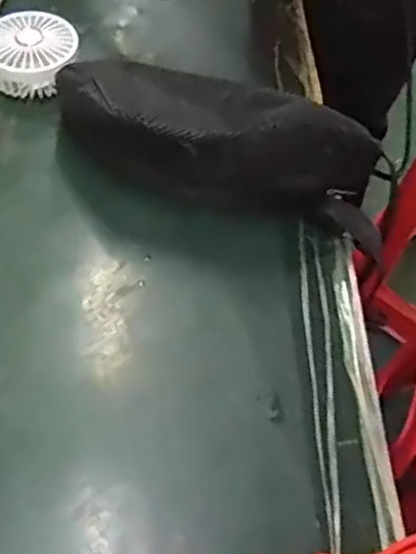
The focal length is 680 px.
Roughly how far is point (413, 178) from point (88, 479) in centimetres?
77.7

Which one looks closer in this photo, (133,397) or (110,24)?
(133,397)

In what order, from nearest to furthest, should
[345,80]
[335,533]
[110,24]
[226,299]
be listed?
[335,533] → [226,299] → [110,24] → [345,80]

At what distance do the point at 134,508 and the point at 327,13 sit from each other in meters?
0.63

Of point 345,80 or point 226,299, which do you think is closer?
point 226,299

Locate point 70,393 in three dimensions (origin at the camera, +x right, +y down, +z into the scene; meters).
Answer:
(-0.095, 0.080, 0.470)

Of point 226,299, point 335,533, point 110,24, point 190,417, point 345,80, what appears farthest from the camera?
point 345,80

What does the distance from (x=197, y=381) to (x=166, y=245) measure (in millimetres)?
120

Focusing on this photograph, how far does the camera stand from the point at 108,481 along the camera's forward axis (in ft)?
1.47

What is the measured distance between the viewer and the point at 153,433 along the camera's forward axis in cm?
46.9

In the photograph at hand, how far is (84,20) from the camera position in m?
0.73

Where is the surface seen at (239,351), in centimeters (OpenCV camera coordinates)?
(2.3, 5.4, 50.8)

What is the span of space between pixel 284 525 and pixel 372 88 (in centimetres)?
60.3

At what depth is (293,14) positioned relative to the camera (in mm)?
735

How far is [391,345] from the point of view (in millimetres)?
1219

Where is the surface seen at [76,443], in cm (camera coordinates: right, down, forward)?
(-8.8, 11.0, 45.6)

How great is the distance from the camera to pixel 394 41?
0.79 meters

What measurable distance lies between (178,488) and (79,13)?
53.6 cm

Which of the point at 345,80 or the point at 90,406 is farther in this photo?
the point at 345,80

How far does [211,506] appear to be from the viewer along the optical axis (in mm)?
444

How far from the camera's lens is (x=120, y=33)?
2.336 feet

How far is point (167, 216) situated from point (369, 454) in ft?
0.78

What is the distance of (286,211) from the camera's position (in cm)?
57.2
